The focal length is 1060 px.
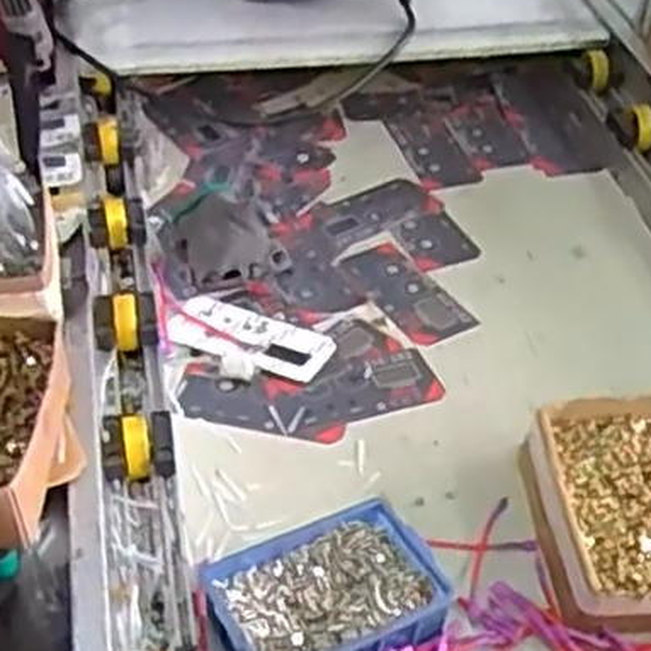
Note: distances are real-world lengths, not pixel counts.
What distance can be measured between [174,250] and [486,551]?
0.465m

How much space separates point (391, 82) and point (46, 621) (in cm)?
82.6

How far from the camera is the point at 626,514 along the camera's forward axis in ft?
2.519

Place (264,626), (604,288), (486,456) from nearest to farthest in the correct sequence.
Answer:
(264,626) → (486,456) → (604,288)

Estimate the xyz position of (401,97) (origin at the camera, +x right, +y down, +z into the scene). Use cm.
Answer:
(9.0, -26.8, 130.5)

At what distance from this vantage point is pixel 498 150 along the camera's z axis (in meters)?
1.222

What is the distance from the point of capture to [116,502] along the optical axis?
29.48 inches

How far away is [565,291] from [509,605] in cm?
38.8

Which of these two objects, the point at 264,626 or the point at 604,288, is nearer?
the point at 264,626

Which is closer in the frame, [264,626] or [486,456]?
[264,626]

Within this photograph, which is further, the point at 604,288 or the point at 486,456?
the point at 604,288

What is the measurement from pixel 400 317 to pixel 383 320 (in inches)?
0.68

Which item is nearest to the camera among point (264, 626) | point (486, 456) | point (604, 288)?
point (264, 626)

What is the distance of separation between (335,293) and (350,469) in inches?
8.92

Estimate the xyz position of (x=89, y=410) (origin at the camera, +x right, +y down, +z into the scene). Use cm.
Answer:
(-17.1, 6.2, 76.2)

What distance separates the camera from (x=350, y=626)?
2.198 feet

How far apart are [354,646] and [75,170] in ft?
1.807

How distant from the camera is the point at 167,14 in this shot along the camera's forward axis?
4.279 feet

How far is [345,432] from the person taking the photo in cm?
86.9

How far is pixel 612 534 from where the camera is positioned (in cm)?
75.1

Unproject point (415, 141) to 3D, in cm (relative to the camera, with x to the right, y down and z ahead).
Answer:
(10.1, -20.5, 123.5)

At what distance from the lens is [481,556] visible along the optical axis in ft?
2.544

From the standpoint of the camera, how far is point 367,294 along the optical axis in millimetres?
1012
